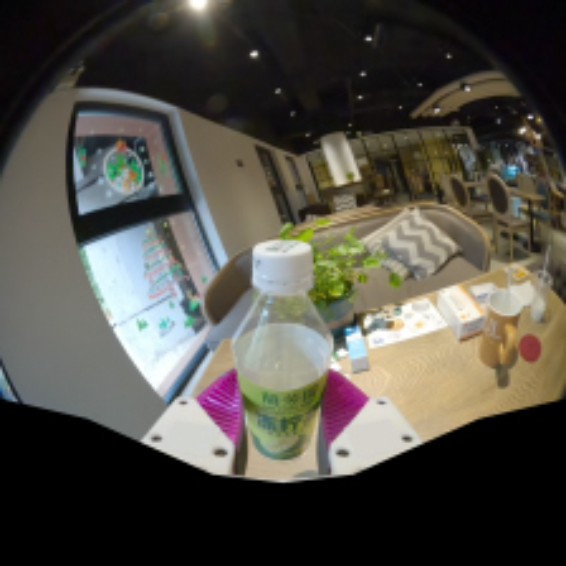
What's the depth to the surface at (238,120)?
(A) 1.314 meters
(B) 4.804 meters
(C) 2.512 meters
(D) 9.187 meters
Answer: C
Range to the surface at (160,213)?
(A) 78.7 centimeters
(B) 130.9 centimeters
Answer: B
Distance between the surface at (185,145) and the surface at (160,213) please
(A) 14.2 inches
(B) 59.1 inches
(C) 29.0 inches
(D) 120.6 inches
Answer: C
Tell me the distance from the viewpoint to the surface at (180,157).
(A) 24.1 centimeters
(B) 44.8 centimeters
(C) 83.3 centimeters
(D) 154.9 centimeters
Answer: D
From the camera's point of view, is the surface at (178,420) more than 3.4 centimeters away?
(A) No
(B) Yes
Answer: B
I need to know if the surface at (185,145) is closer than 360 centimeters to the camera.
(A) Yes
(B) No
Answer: A
